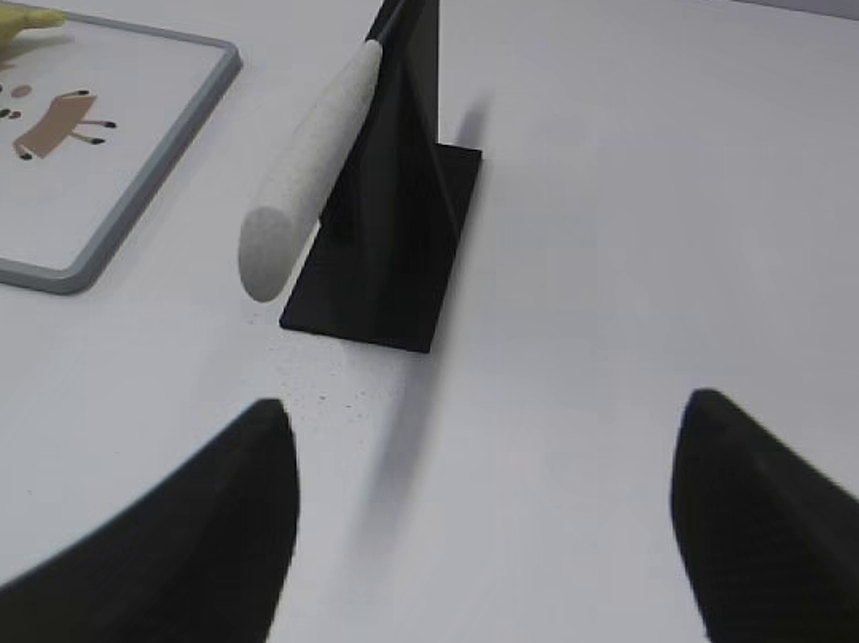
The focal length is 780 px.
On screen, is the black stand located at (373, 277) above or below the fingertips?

above

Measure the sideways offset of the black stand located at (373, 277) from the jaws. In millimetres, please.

left: 52

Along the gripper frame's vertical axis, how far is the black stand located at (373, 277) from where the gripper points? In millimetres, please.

down: 75

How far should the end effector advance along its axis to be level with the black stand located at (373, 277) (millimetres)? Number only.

249

